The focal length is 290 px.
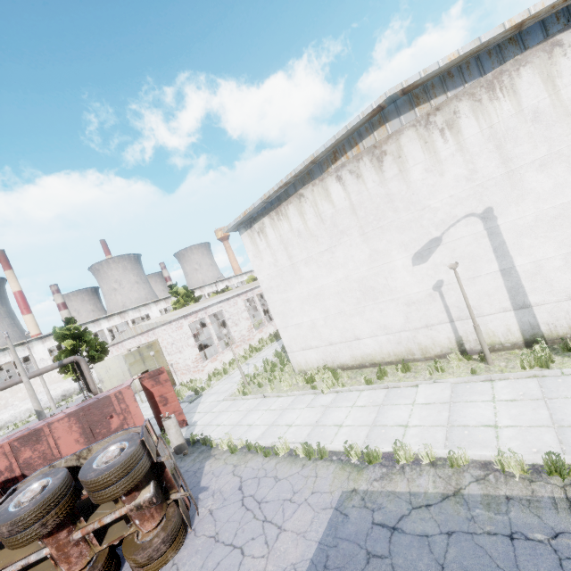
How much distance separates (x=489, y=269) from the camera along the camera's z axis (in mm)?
8953

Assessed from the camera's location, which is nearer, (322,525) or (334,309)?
(322,525)

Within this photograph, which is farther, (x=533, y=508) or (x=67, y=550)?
(x=67, y=550)

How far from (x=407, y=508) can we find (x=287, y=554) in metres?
2.42

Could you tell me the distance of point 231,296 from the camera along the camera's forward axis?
84.0 ft

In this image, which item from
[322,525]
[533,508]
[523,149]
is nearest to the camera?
[533,508]

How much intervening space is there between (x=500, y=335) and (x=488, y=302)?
1.15m

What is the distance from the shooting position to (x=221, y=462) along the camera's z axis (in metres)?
9.38

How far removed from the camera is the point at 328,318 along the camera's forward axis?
41.1 feet

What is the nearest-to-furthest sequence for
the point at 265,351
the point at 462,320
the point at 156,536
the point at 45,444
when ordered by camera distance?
the point at 156,536 → the point at 462,320 → the point at 45,444 → the point at 265,351

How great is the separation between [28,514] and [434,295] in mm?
11754

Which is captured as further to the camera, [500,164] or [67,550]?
[500,164]

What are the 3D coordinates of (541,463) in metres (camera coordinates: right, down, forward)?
(4.64, 3.23, 5.18)

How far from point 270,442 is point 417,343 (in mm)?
6330

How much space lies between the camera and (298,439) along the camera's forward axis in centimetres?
896

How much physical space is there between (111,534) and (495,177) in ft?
45.0

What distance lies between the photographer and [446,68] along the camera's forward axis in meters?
8.12

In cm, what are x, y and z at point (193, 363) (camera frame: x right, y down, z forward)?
(-680, 575, 2103)

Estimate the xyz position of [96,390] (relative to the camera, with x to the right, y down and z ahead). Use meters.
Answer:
(-18.49, 10.27, 27.97)

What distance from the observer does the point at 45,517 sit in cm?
555

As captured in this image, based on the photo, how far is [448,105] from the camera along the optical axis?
8.52 m

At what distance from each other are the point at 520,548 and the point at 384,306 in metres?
7.54

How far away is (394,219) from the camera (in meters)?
10.1
